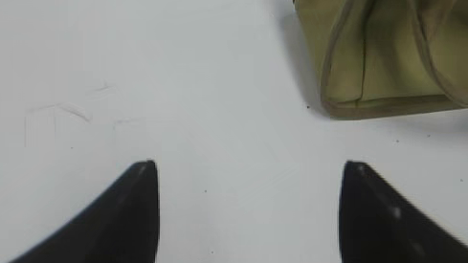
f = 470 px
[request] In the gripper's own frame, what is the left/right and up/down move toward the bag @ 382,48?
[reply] Right: 4.1 inches and down: 1.4 inches
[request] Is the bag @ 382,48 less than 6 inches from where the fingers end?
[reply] Nope
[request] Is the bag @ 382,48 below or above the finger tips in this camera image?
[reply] Above
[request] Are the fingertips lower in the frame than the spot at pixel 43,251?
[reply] Nope
